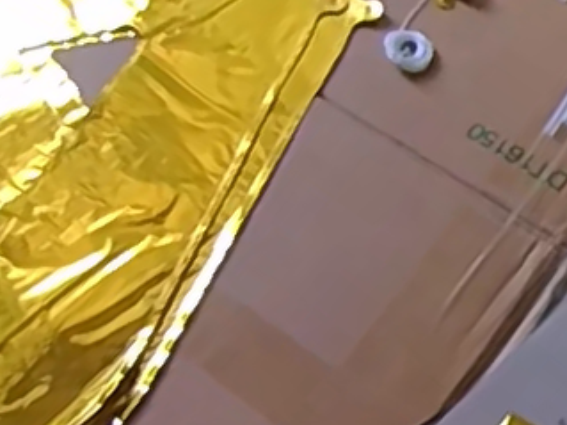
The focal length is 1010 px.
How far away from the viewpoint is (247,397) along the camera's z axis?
1.718ft

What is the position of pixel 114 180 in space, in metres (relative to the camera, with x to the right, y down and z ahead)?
(-0.098, -0.019, 0.590)

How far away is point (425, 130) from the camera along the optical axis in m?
0.594

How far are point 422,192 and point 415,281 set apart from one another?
58 millimetres

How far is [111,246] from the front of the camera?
22.42 inches

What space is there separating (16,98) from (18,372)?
183 mm

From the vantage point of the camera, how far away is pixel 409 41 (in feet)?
2.041

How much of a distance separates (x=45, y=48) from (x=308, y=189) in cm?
20.0

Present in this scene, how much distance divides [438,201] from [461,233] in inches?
0.98

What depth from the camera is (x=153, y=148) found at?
59.6 cm

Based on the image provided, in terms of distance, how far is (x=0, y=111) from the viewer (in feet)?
2.078

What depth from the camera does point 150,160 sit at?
593 mm

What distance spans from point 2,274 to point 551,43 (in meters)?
0.354

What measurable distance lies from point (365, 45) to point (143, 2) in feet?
0.493

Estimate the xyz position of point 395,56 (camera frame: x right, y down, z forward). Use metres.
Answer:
(0.069, -0.096, 0.617)

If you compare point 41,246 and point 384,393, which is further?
point 41,246

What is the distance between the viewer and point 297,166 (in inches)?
23.13

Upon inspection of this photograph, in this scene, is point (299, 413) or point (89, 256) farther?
point (89, 256)

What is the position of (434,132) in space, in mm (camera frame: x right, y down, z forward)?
(89, -47, 594)

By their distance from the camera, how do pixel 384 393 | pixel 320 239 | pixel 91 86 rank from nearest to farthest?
pixel 384 393, pixel 320 239, pixel 91 86

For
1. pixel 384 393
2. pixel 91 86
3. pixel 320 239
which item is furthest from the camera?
pixel 91 86

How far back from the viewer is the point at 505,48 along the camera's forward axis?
0.622 metres

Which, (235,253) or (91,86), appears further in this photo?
(91,86)
